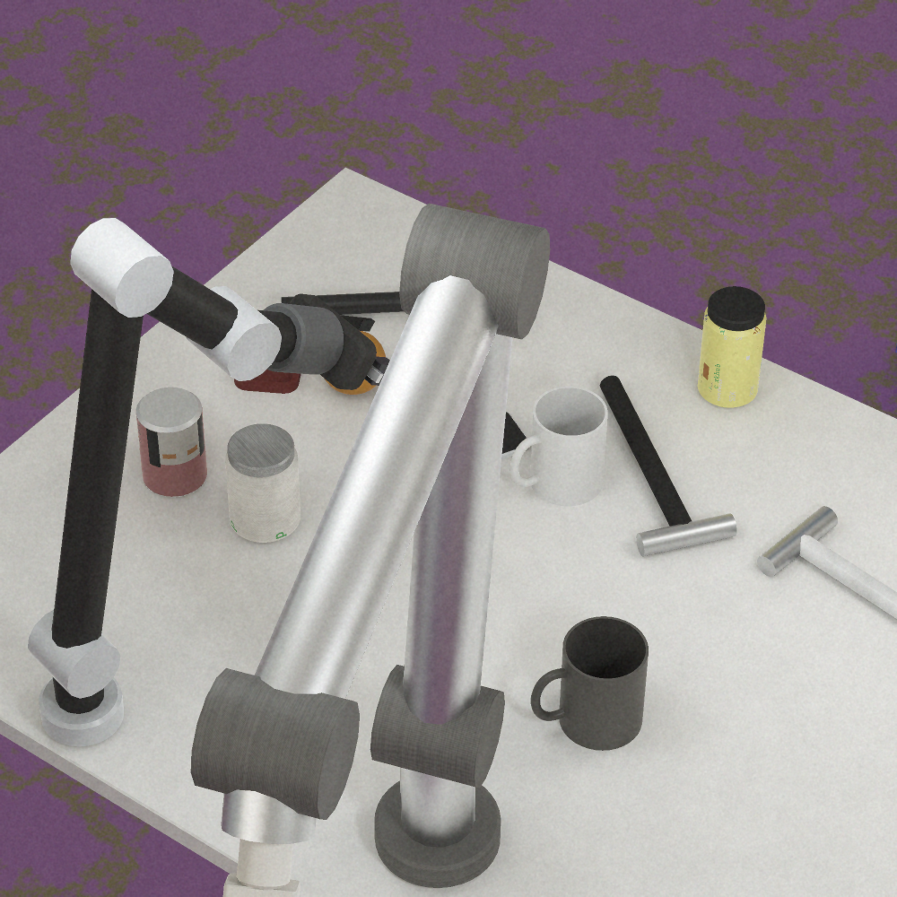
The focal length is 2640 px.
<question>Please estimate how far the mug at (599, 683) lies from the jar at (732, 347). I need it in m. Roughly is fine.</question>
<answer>0.5 metres.</answer>
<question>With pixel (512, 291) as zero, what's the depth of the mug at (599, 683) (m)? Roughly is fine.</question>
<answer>0.5 metres.</answer>
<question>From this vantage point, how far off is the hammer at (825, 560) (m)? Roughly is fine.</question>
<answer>2.9 metres.</answer>
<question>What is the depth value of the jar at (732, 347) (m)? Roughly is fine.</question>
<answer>3.0 metres.</answer>
